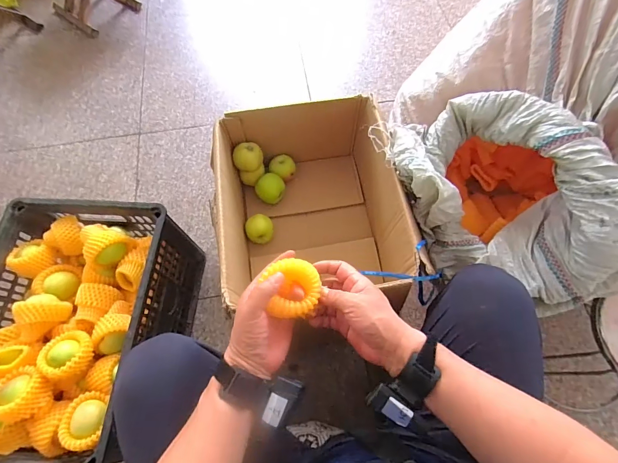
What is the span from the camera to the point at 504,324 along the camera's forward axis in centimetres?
45.5

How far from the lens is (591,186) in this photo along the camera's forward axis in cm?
50.4

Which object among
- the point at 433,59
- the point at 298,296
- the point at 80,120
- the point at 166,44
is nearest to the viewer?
the point at 298,296

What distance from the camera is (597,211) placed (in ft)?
1.637

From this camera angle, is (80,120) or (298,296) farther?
(80,120)

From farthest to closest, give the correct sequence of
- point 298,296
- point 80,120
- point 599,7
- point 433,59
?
point 80,120
point 433,59
point 599,7
point 298,296

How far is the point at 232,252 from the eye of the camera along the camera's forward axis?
62.5 cm

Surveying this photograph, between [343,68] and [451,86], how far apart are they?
769 mm

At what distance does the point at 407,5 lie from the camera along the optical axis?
4.978 feet

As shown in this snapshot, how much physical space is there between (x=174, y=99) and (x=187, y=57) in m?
0.219

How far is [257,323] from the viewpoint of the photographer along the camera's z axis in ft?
1.307

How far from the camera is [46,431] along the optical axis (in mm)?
588

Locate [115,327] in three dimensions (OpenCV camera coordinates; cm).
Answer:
(-38.3, 19.0, 66.9)

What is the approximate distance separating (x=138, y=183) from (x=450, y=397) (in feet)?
3.606

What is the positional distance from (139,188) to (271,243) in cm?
60.3

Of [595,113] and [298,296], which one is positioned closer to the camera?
[298,296]

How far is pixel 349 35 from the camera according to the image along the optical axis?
4.680 feet

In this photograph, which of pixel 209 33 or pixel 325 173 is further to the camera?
pixel 209 33

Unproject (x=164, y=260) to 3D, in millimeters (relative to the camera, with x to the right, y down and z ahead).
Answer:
(-328, 66, 766)

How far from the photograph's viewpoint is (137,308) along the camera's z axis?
2.131ft

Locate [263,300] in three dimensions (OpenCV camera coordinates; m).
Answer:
(-0.054, 0.082, 0.399)

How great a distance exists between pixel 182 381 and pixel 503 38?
2.650 feet

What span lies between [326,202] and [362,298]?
0.434m
